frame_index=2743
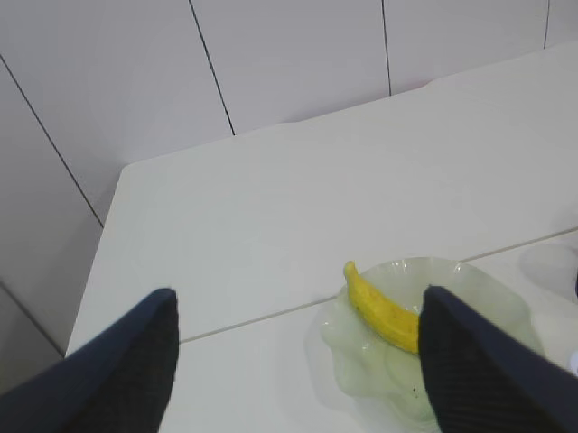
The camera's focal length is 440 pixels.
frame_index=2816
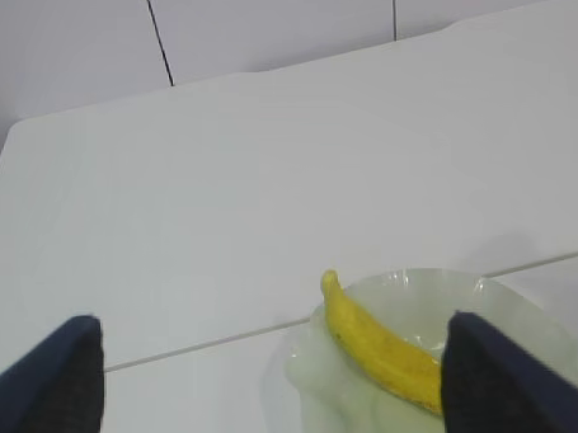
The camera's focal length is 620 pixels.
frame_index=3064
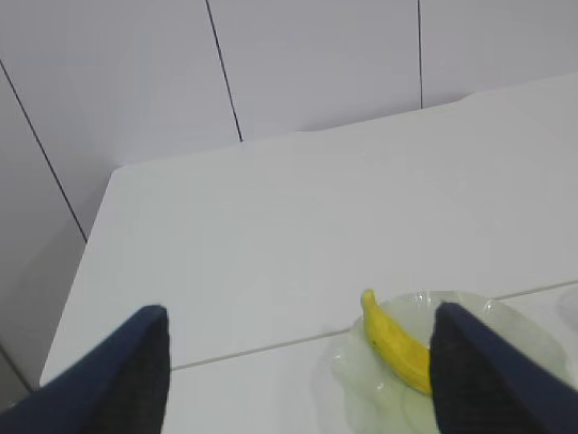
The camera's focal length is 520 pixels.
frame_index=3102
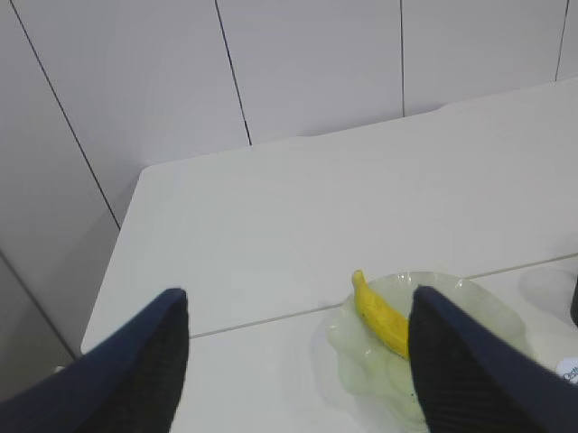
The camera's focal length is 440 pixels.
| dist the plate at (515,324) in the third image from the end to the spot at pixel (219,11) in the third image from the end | 715 millimeters |
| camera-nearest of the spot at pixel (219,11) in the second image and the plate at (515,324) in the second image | The plate at (515,324) in the second image |
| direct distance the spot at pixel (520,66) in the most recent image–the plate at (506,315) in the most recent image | 820 millimeters |
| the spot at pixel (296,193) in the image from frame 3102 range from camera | 922 millimeters |
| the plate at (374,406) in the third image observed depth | 530 millimeters |
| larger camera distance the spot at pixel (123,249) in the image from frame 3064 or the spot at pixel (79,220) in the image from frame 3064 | The spot at pixel (79,220) in the image from frame 3064 |
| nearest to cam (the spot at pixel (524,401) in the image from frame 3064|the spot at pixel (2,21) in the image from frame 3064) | The spot at pixel (524,401) in the image from frame 3064 |
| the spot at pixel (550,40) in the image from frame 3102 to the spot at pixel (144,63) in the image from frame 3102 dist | 959 millimeters |
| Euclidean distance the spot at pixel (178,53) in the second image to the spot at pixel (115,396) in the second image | 651 millimeters |
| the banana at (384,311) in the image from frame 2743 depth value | 517 millimeters |
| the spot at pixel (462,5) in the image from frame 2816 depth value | 1091 millimeters |
